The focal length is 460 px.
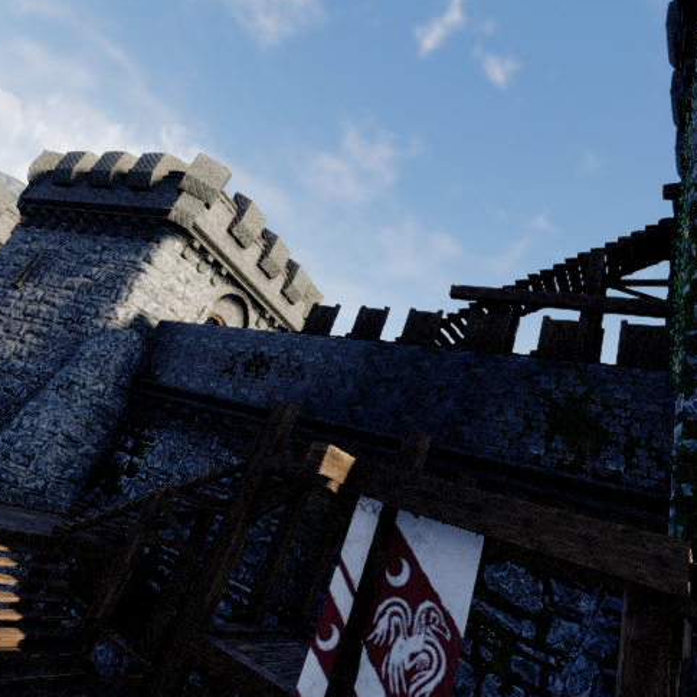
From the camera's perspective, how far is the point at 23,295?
2041cm

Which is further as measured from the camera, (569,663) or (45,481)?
(45,481)

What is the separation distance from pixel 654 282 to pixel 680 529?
903 centimetres

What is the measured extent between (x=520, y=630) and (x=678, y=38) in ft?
52.4

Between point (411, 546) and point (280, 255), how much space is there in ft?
64.8

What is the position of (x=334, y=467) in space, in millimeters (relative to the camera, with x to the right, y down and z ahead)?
(-135, 1427, 5798)

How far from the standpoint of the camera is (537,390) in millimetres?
10155

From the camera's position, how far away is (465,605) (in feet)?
16.5

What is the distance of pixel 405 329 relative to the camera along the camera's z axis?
14.0 metres

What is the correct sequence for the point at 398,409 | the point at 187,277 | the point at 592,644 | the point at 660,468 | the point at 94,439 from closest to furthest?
the point at 592,644
the point at 660,468
the point at 398,409
the point at 94,439
the point at 187,277

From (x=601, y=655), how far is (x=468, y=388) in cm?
614

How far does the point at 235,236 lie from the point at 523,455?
16.0 m

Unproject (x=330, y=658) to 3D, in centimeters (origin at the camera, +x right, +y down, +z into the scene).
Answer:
(-16, 337, 536)

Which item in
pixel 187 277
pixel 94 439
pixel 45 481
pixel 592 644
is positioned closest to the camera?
pixel 592 644

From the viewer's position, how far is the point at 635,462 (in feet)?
28.1

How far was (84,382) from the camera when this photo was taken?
55.1ft

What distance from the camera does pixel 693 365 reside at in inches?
274

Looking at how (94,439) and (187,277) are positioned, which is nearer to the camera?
(94,439)

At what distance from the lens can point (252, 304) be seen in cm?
2401

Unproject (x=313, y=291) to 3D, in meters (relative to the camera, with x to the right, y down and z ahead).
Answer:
(-1.98, -3.51, 27.75)

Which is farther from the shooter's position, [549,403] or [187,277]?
[187,277]

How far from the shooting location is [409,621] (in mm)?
5222

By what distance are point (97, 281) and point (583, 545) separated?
64.9 feet
